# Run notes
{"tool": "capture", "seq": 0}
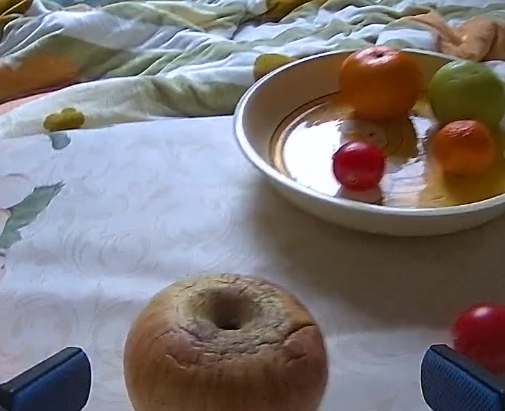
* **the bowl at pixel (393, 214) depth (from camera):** 22.7 centimetres
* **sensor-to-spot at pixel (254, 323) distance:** 16.6 centimetres
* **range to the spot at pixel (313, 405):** 15.8 centimetres
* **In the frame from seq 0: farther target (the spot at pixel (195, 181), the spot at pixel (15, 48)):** The spot at pixel (15, 48)
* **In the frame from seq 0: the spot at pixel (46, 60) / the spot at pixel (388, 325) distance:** 81.7 centimetres
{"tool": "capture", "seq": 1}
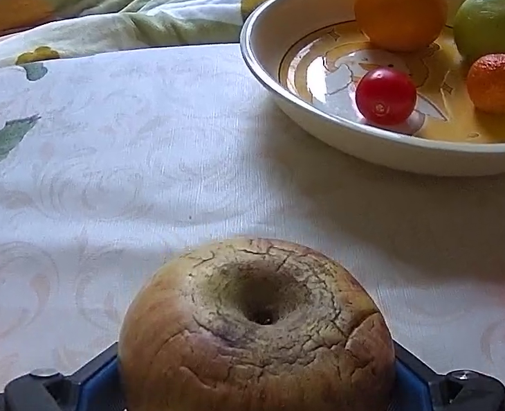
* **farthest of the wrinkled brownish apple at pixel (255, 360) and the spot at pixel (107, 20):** The spot at pixel (107, 20)
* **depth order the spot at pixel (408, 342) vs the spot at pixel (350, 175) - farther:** The spot at pixel (350, 175)
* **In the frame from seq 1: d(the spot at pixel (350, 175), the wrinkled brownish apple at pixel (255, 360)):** 14.4 centimetres
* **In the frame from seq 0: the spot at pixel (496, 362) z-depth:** 18.1 centimetres
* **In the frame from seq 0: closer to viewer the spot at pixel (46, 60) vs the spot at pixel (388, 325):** The spot at pixel (388, 325)
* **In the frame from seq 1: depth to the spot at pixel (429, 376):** 10.2 centimetres
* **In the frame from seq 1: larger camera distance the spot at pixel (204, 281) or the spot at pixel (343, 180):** The spot at pixel (343, 180)
